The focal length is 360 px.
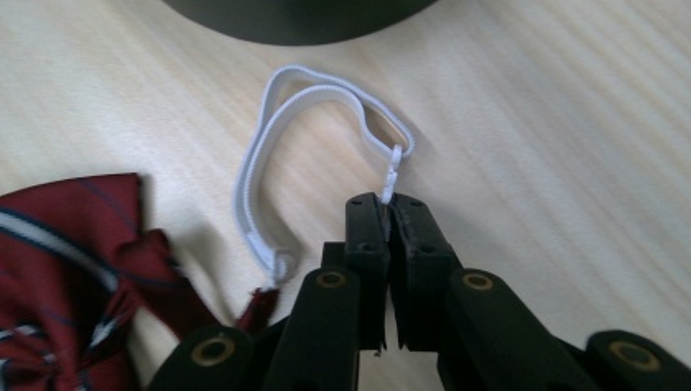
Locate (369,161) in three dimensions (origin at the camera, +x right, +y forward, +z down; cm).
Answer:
(0.8, 11.5, -1.1)

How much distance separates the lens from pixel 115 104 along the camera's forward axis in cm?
12.1

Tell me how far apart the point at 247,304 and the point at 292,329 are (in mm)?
64

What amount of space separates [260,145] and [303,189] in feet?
0.07

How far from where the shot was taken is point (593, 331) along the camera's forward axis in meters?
0.11

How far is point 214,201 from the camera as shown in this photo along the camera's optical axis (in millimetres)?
118

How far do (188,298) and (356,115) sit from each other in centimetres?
7.5

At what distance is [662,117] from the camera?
0.357 feet

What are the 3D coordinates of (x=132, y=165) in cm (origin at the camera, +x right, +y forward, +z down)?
(-7.2, 12.0, -1.0)

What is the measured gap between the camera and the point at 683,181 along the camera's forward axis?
0.354 feet

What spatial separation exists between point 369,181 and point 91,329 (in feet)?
0.31

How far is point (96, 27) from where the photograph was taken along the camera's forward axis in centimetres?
12.2

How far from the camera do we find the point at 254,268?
11.6cm

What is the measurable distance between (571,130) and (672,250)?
47 mm

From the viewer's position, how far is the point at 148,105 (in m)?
0.12

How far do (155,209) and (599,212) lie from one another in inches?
5.60

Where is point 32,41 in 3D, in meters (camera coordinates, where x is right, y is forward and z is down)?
(-0.108, 0.123, -0.053)

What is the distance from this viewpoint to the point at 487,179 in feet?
0.37
